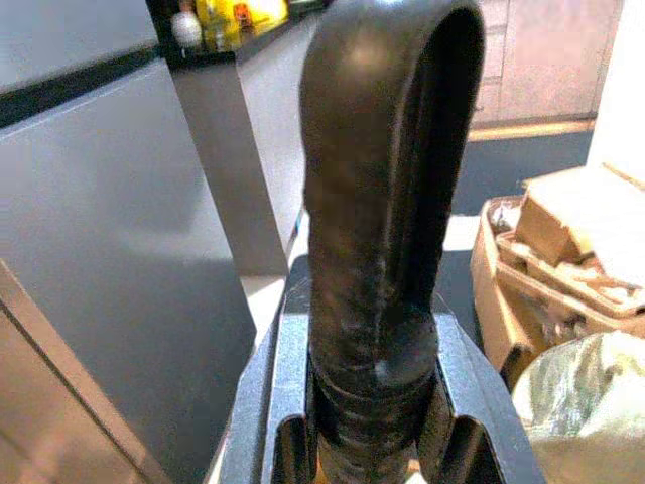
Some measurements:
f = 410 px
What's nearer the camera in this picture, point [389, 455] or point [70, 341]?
point [389, 455]
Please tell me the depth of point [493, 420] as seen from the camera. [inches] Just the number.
2.6
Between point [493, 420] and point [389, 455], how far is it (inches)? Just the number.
0.9
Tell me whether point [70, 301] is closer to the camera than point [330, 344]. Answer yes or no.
No
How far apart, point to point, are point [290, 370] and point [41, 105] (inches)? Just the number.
22.0
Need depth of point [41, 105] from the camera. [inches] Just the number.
19.1
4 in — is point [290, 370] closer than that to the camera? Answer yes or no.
Yes
